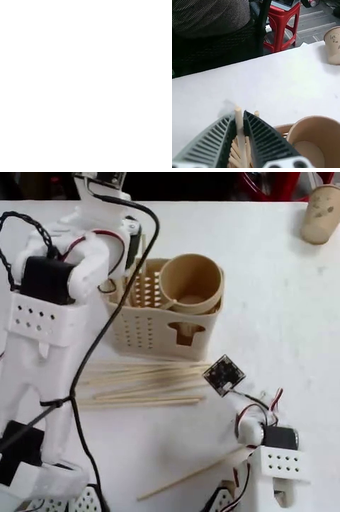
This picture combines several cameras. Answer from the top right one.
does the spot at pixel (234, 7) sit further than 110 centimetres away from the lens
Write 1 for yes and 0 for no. 0
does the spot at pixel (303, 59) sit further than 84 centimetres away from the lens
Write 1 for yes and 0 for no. 0
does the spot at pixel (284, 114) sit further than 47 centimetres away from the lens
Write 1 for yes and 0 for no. 0
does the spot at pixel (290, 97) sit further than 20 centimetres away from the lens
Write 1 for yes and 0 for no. 1
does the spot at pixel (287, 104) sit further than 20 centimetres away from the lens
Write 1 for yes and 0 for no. 1
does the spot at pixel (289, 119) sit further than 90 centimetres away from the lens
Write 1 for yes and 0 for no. 0
